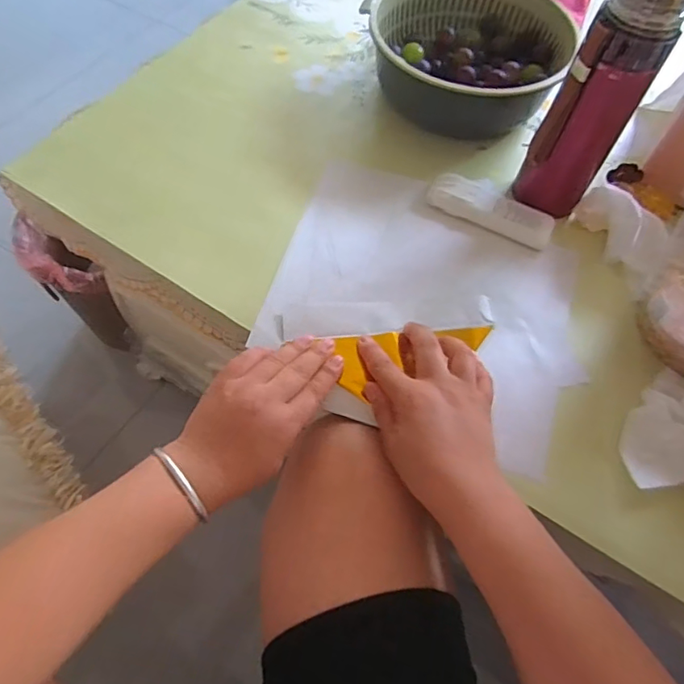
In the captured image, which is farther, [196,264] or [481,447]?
[196,264]

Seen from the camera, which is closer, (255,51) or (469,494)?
(469,494)

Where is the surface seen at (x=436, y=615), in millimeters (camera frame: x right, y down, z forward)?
(80, 232, 448)

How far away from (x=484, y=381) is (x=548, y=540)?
0.416 ft

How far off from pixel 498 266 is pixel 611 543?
0.818 feet

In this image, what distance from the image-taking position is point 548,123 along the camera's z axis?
0.466 meters

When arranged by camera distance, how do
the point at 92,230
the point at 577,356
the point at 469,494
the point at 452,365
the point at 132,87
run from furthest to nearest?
the point at 132,87, the point at 92,230, the point at 577,356, the point at 452,365, the point at 469,494

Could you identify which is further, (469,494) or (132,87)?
(132,87)

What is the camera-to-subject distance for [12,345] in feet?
3.974

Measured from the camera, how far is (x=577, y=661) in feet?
0.992

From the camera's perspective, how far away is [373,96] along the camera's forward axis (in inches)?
24.77

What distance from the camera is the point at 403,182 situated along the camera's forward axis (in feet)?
1.815

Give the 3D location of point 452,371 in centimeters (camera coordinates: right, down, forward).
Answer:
(8.6, 2.3, 40.9)

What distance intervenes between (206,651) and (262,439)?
80.1 cm

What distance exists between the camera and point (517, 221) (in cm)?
52.3

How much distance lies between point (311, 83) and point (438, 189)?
228 millimetres

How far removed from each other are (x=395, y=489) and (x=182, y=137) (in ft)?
1.432

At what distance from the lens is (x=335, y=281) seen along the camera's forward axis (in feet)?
1.597

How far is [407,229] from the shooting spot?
51.9 centimetres

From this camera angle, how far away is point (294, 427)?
38.9 cm

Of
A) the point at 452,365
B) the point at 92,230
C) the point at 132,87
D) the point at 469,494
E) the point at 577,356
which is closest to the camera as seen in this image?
the point at 469,494

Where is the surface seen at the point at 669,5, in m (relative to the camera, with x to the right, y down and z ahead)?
(0.233, -0.241, 0.380)

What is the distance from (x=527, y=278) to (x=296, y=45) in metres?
0.429
